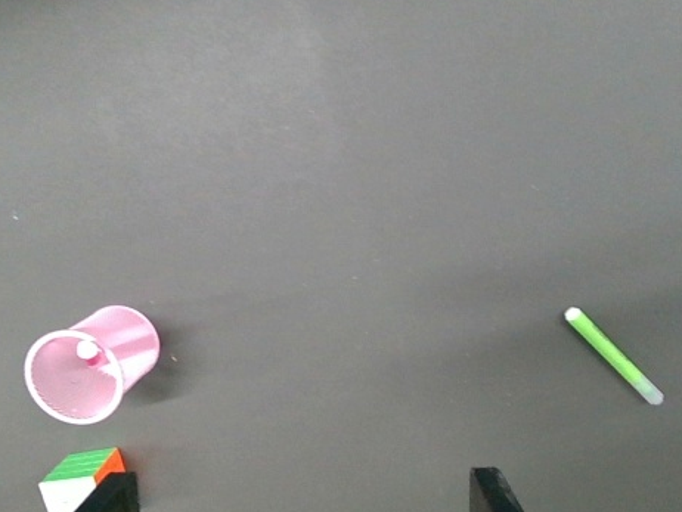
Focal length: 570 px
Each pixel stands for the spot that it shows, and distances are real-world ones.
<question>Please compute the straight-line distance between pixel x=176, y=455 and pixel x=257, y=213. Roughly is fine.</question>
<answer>28 cm</answer>
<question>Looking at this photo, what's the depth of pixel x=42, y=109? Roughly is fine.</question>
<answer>56 cm</answer>
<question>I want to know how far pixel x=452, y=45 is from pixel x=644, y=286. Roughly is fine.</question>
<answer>29 cm</answer>
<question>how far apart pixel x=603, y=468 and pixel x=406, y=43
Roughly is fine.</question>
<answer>47 cm</answer>
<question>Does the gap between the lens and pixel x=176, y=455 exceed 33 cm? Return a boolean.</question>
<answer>True</answer>
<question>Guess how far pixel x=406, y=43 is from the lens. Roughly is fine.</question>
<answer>52 cm</answer>
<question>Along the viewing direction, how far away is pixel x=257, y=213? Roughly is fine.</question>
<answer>56 cm</answer>
